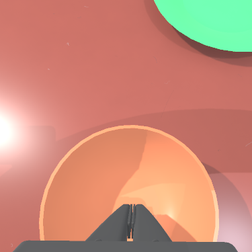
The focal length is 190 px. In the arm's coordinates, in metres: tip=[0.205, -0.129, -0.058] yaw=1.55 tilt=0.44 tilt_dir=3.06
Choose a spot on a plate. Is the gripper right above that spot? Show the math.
Plate: pixel (234, 9)
Going straight down, the gripper lands at: (133, 208)
Offset right in the picture ≈ 0.151 m
Offset up in the picture ≈ 0.289 m
Picture right, in the arm's axes = (cos(yaw), sin(yaw)) = (cos(1.55), sin(1.55)) = (0.021, 1.000)
Picture up, in the arm's axes = (-sin(yaw), cos(yaw)) = (-1.000, 0.021)
Move = offset right × picture right + offset up × picture up = 0.151 × (0.021, 1.000) + 0.289 × (-1.000, 0.021) = (-0.286, 0.157) m
New position = tip + move = (0.205, -0.129) + (-0.286, 0.157) = (-0.081, 0.028) m
Distance to move = √((-0.286)² + 0.157²) = 0.326 m
Lined up (within 0.02 m)? 0.326 ≥ 0.02, so no
